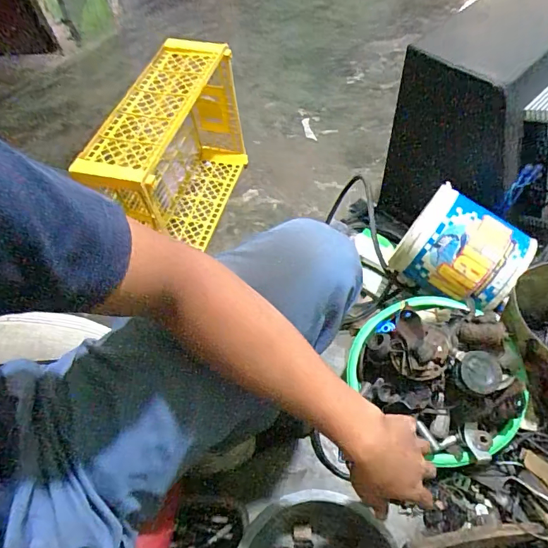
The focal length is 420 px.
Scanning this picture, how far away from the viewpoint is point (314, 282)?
1.479ft

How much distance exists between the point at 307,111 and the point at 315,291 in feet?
3.093

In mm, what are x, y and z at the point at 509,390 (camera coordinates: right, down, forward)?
(353, 174, 615)

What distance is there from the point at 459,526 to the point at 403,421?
319mm

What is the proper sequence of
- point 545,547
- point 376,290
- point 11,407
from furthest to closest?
point 376,290 → point 545,547 → point 11,407

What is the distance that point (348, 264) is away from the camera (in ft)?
1.490

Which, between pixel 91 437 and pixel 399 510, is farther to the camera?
pixel 399 510

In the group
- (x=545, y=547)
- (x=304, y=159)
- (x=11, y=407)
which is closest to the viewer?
(x=11, y=407)

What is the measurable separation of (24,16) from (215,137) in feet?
2.637

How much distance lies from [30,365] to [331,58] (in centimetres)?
132.4

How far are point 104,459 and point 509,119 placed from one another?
787 mm

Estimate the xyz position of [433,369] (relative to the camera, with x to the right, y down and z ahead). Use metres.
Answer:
(0.237, 0.141, 0.613)

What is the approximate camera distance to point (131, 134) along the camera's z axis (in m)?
0.770

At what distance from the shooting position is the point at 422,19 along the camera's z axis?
1.447 metres

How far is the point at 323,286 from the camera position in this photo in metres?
0.450

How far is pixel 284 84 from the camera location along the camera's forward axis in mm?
1461

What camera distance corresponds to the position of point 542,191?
735 millimetres

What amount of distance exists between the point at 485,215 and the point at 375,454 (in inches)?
19.60

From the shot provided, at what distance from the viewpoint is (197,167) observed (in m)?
1.132

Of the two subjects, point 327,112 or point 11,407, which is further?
point 327,112

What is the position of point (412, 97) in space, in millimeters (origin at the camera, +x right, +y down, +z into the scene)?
(256, -326, 781)

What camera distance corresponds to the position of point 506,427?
0.619 metres

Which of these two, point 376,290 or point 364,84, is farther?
point 364,84
